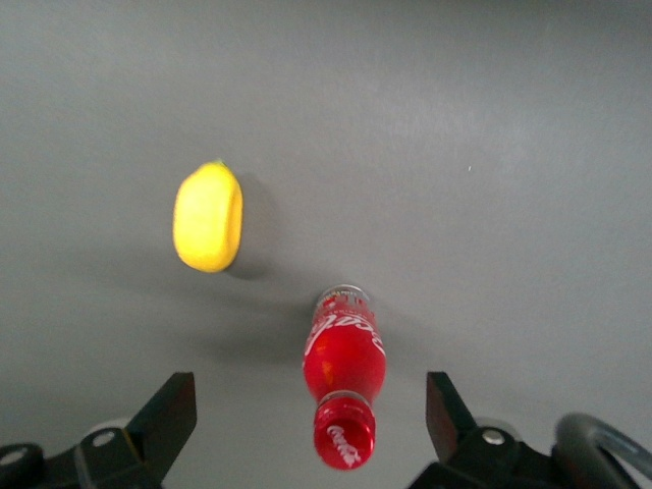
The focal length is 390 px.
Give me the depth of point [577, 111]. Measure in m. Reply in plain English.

Along the camera's viewing axis, point [577, 111] is 0.312 m out.

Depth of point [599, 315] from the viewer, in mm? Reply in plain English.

The range from the camera to point [599, 315] is 335 mm.

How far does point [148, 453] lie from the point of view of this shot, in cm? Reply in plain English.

Point [148, 453] is at a depth of 10.8 cm.

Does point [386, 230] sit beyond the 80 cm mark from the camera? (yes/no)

No

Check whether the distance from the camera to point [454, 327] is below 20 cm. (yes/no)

No

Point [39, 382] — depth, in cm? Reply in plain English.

The distance from the camera to point [39, 382] is 34.9 cm.

